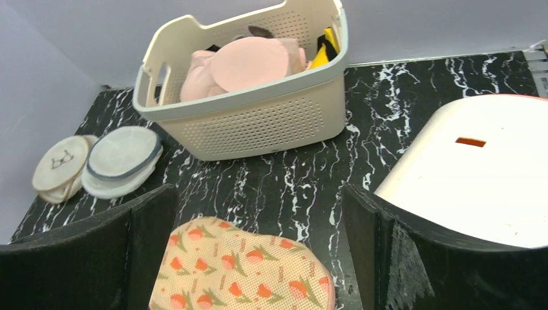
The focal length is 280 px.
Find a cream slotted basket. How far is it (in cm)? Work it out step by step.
Location: (280, 115)
Edges: (133, 98), (345, 66)
Apparent size = √((345 − 133)² + (98 − 66)²) = 214 px
True size ≈ 35.2 cm
Distance from the camera = focal length × true size ÷ apparent size = 280 × 35.2 ÷ 214 = 46.1 cm
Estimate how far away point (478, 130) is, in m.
0.241
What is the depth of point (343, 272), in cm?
42.9
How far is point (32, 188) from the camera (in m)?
0.734
